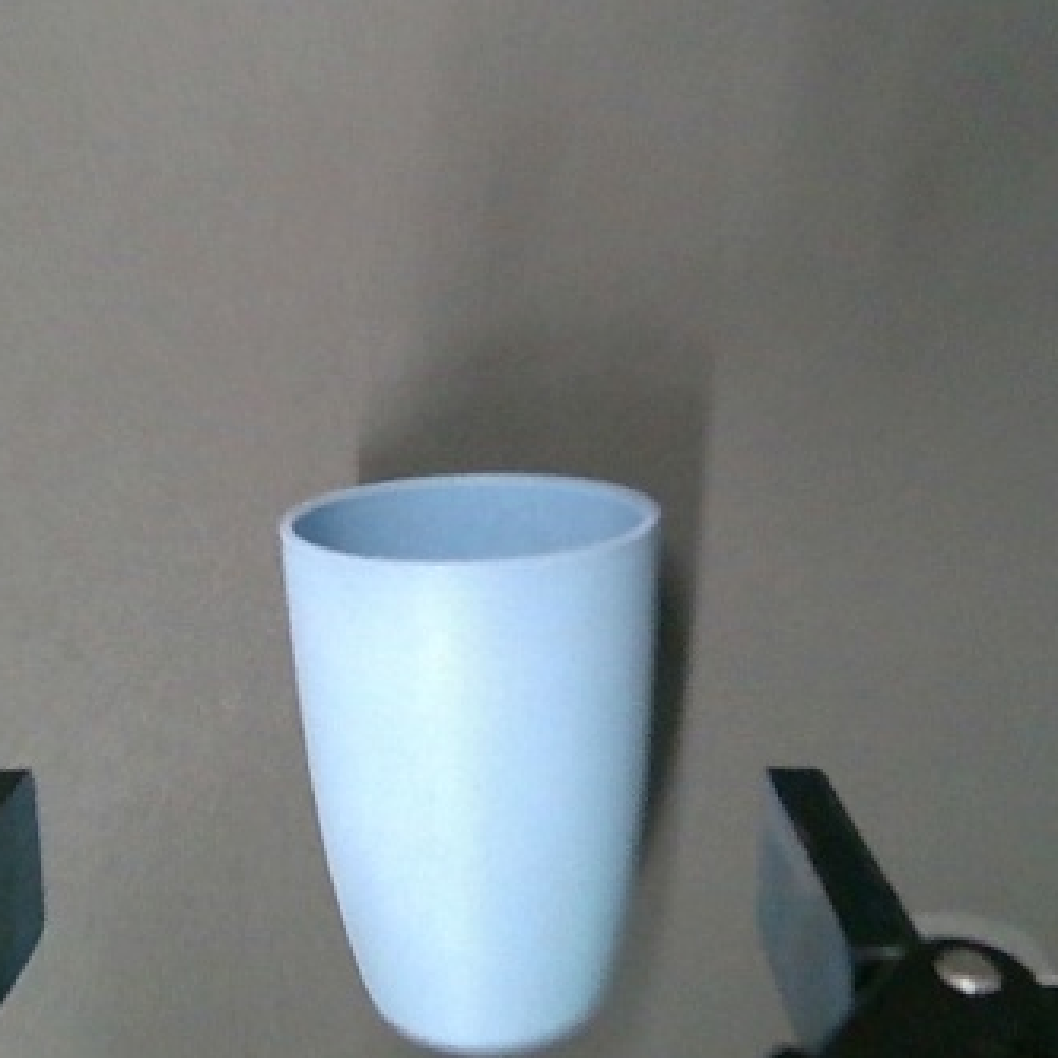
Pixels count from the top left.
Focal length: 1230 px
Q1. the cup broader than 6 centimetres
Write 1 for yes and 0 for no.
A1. 1

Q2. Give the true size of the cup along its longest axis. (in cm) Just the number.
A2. 12.5

